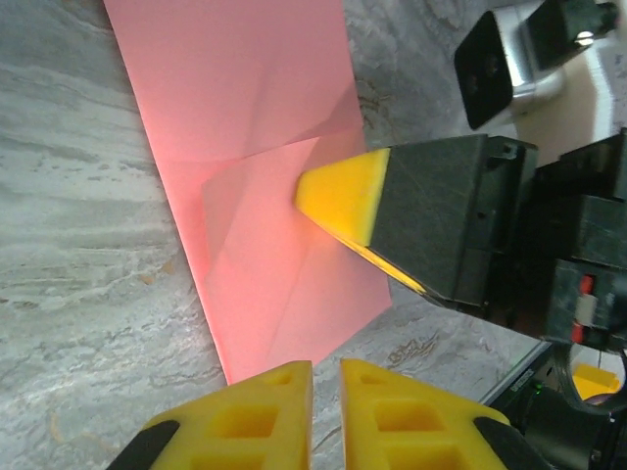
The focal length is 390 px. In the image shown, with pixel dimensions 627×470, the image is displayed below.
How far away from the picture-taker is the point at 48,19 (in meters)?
0.098

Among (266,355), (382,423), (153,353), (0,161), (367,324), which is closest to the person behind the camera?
(382,423)

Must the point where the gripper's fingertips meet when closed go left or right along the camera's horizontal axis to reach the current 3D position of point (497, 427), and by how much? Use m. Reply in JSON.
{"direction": "right", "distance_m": 0.027}

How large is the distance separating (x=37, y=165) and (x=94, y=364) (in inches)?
2.37

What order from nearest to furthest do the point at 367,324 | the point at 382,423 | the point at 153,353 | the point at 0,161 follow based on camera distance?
the point at 382,423 < the point at 0,161 < the point at 153,353 < the point at 367,324

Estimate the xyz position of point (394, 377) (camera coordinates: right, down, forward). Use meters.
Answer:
(0.016, 0.029, 0.079)

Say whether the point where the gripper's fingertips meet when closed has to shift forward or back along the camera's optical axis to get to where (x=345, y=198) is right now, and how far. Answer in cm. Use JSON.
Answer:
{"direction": "forward", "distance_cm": 4.4}

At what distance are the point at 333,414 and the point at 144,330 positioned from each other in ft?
0.361

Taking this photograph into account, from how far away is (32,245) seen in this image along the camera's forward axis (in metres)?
0.102

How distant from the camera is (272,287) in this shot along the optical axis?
6.17 inches

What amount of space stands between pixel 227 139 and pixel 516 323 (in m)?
0.114

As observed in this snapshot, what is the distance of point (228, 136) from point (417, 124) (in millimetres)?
115

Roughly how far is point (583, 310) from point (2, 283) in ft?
0.527

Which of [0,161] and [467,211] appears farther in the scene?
[467,211]

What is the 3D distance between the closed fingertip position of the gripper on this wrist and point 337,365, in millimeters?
101

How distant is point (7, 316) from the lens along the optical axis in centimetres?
10.0

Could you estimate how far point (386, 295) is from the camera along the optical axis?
0.685ft

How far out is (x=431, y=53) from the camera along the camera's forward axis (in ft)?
0.685

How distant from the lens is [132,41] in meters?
0.112

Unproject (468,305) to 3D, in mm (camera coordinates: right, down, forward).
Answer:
(59, 27, 149)

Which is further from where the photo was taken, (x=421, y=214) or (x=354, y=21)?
(x=354, y=21)

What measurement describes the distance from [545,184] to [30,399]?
0.176m

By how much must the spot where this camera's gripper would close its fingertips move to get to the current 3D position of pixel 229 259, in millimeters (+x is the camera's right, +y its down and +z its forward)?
(-34, -26, 49)

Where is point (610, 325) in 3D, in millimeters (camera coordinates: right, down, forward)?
(89, 27, 116)

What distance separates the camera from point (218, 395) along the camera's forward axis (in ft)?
0.238

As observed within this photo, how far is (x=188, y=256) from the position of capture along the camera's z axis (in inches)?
5.18

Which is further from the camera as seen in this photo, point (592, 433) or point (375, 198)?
point (592, 433)
